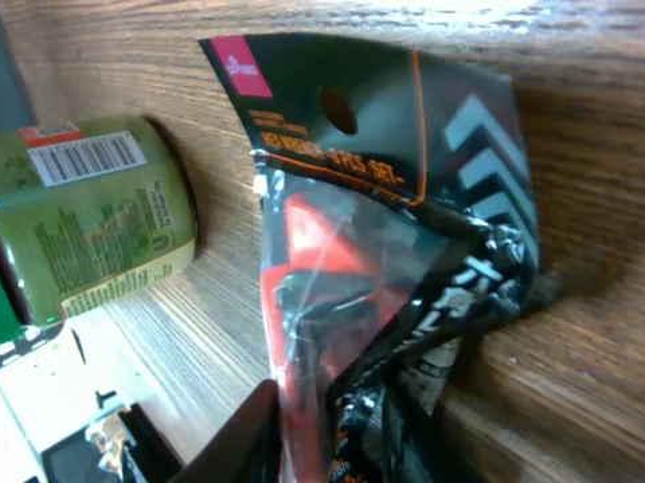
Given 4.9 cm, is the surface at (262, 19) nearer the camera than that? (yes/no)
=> no
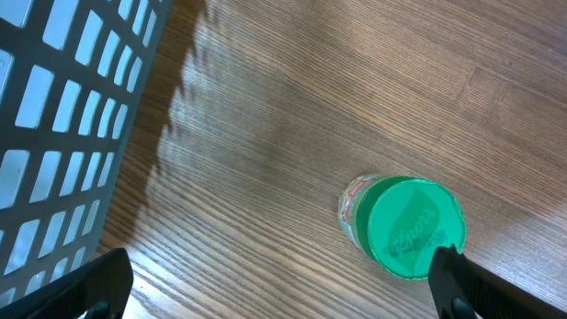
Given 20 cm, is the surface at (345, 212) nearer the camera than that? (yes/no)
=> no
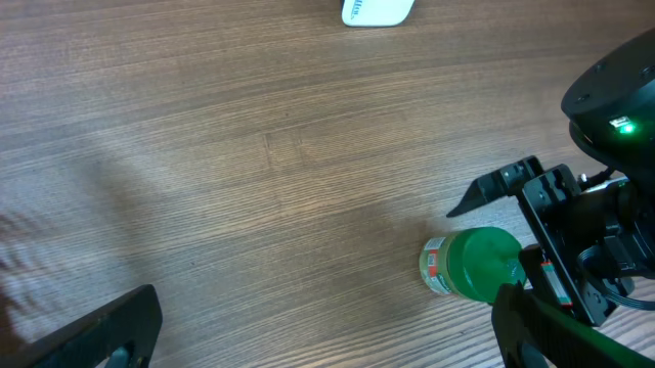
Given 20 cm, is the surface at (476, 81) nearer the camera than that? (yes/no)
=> no
